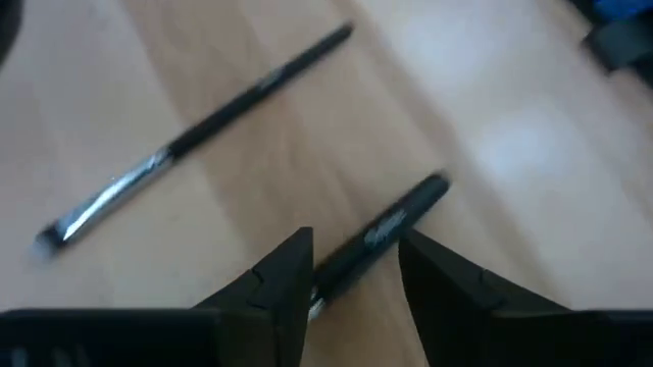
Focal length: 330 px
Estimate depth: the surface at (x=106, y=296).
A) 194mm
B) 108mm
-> B)
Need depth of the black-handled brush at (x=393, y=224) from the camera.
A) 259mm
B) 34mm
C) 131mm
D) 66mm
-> C)
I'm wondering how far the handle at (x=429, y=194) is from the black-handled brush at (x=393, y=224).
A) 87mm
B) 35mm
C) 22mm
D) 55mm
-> C)
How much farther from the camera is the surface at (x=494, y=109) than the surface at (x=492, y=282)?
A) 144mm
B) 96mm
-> B)
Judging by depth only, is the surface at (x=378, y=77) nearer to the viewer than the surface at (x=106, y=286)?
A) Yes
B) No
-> B)
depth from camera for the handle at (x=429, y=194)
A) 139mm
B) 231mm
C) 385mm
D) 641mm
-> A)
